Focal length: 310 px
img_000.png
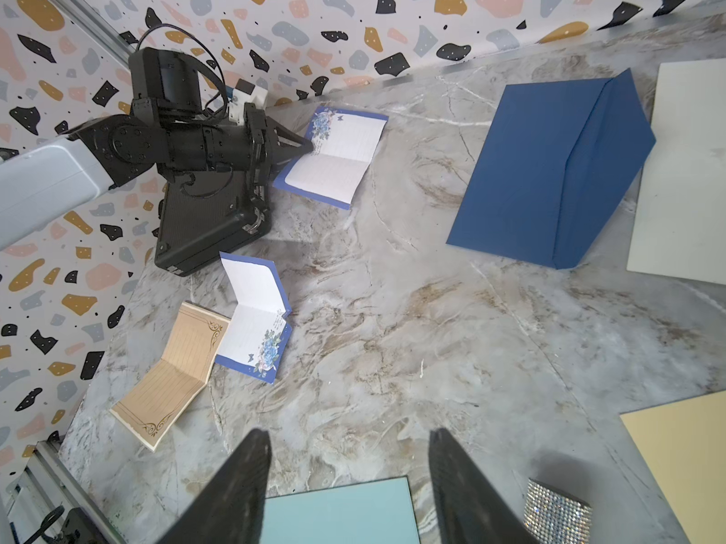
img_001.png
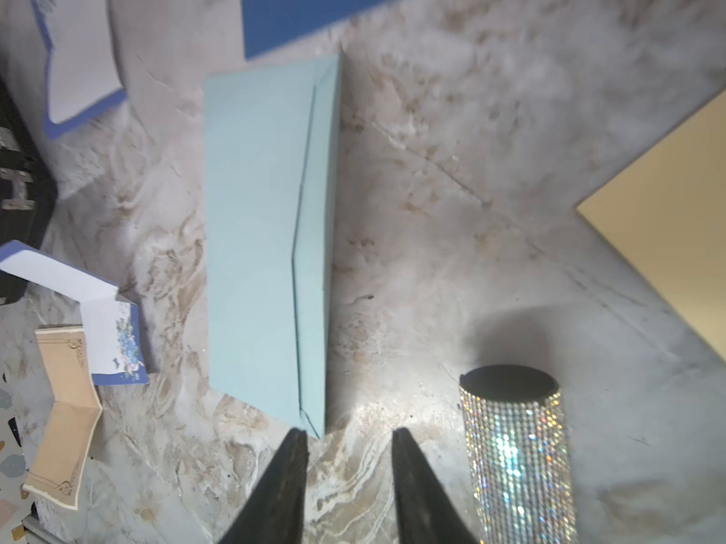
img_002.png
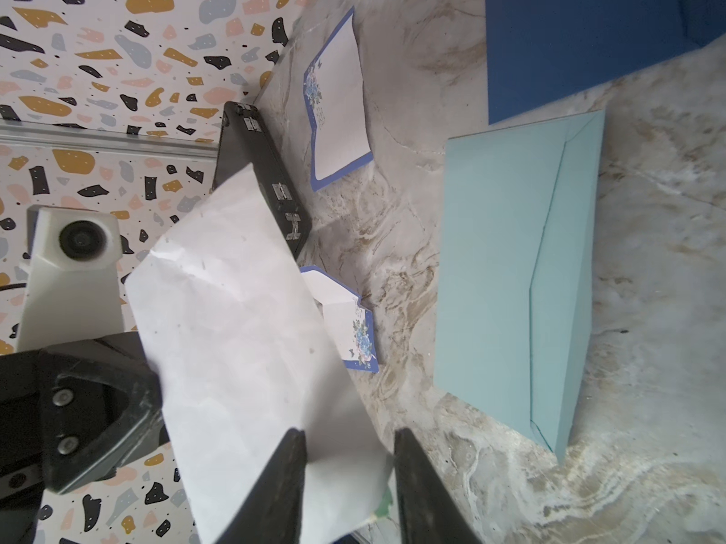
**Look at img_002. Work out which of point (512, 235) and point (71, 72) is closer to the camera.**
point (512, 235)

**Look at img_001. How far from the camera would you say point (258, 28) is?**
roughly 19 cm

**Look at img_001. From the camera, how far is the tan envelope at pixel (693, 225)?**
roughly 12 cm

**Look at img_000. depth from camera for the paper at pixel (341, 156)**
roughly 48 cm

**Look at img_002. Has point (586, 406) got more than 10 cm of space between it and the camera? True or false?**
true

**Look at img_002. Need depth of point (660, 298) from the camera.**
roughly 18 cm

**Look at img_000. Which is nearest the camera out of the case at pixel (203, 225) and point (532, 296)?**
point (532, 296)

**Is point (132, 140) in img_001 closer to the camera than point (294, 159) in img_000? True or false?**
true

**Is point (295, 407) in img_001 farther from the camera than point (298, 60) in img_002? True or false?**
false

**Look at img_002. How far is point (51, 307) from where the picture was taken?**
roughly 16 cm

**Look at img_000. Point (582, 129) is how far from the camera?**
roughly 34 cm

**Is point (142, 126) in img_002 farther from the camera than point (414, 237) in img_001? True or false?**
true

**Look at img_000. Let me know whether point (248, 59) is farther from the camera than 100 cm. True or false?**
false

